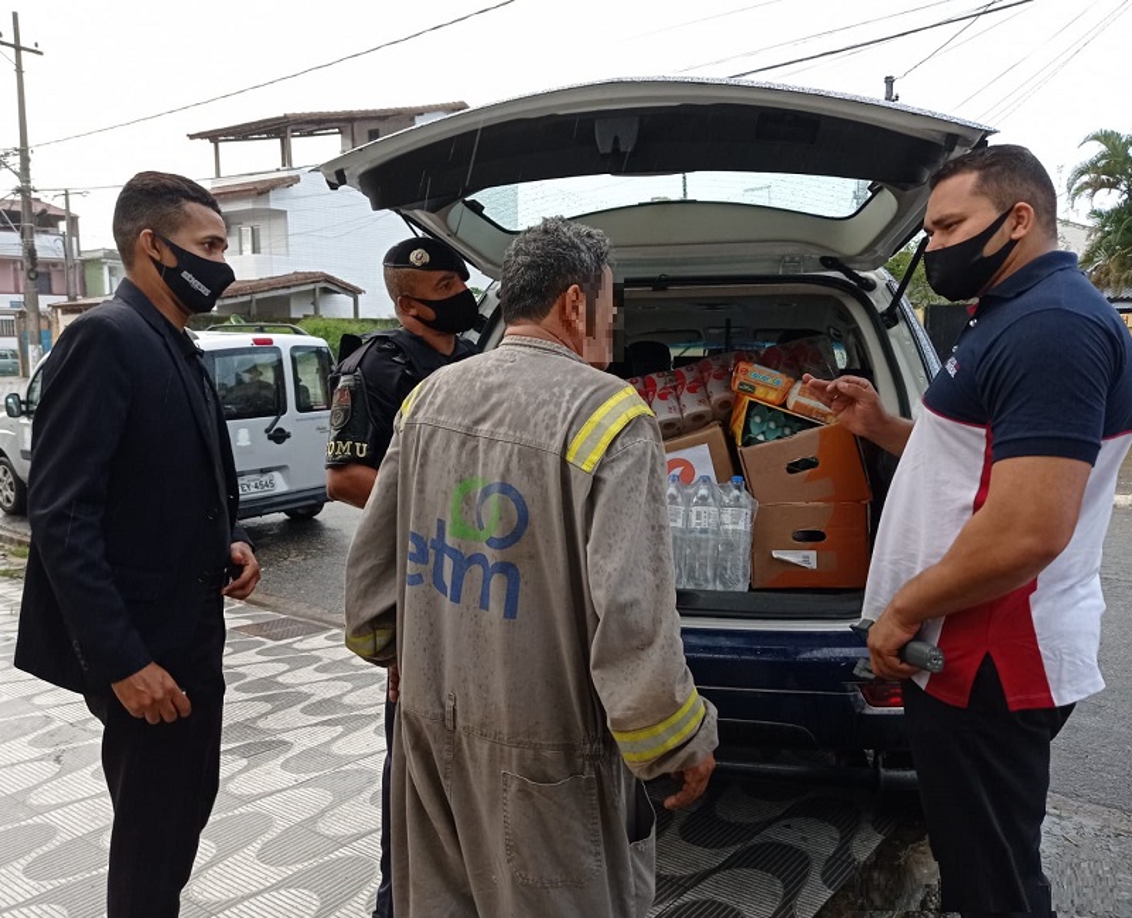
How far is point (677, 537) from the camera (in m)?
2.965
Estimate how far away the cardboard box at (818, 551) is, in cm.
292.2
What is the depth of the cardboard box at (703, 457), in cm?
320.7
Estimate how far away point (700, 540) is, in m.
2.936
